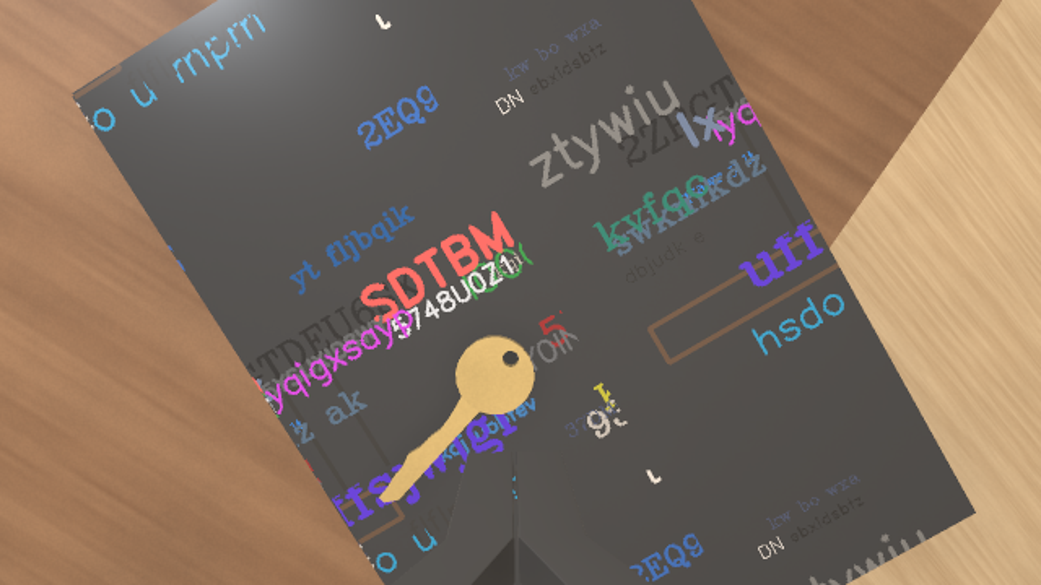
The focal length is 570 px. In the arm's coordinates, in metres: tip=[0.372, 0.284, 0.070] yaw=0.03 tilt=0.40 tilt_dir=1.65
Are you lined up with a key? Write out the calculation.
Key: pixel (479, 394)
Spot straight below the gripper: (518, 394)
Offset right in the image ≈ -0.010 m
Offset up in the image ≈ 0.000 m
Image right, in the arm's axes = (cos(yaw), sin(yaw)) = (cos(0.03), sin(0.03)) = (1.000, 0.030)
Image up, in the arm's axes = (-sin(yaw), cos(yaw)) = (-0.030, 1.000)
Move = offset right * image right + offset up * image up = -0.010 * (1.000, 0.030) + 0.000 * (-0.030, 1.000) = (-0.010, 0.000) m
New position = tip + move = (0.372, 0.284) + (-0.010, 0.000) = (0.362, 0.284) m
Length of the move = sqrt((-0.010)^2 + 0.000^2) = 0.010 m
Lined up (within 0.02 m)? 0.010 < 0.02, so yes
